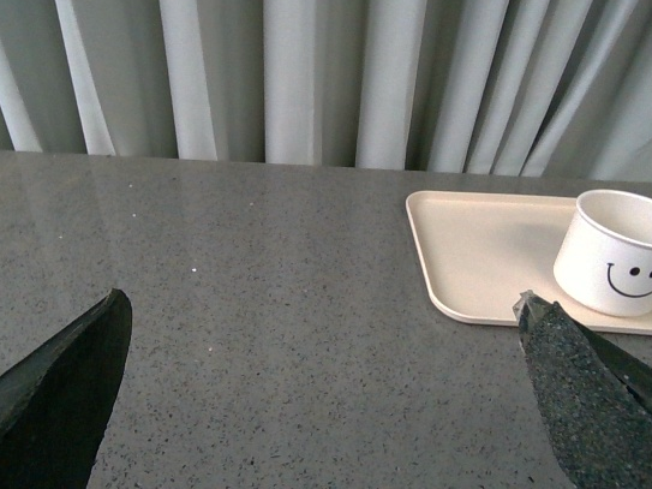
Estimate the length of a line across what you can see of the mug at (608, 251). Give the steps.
Actual size ~ 11.5 cm
Edge pixels: (608, 190), (608, 314)
Size in pixels = 314 - 190 = 124 px
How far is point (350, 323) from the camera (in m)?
0.423
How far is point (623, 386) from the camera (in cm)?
7.2
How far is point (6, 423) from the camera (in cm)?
6.3
